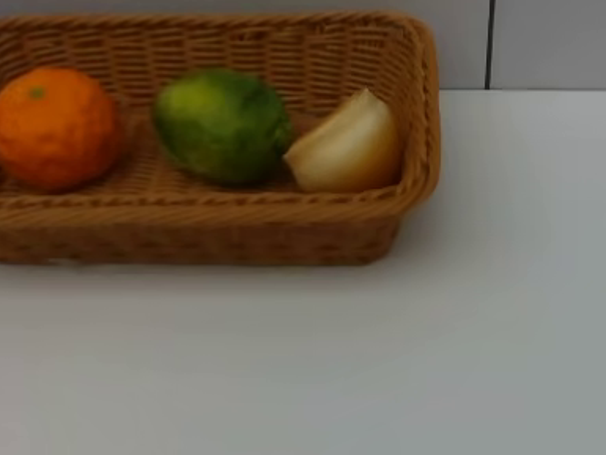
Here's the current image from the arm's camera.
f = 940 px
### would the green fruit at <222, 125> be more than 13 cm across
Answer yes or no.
no

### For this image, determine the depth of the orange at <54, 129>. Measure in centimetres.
approx. 53.4 cm

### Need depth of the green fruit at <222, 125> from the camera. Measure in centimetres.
approx. 53.5 cm

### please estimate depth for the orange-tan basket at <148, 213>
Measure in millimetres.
approx. 483 mm

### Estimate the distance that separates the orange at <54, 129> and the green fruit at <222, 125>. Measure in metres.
approx. 0.093 m

